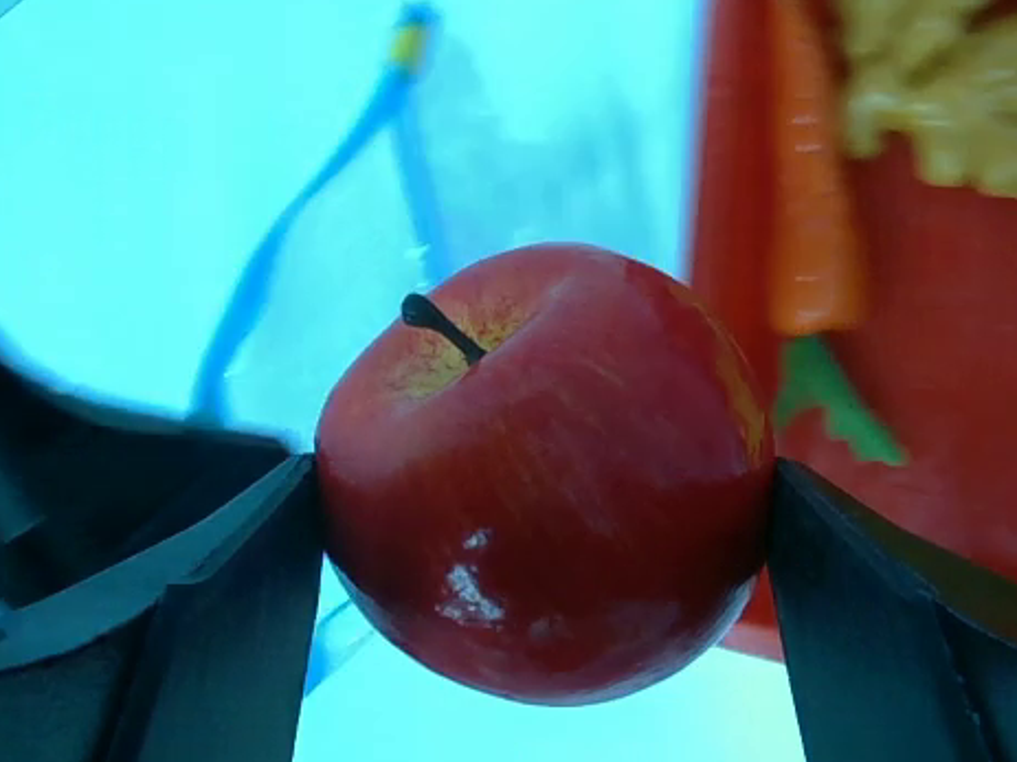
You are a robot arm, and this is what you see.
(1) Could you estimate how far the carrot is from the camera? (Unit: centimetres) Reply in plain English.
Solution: It's 34.9 centimetres away.
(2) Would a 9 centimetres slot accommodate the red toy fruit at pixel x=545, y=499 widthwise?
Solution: yes
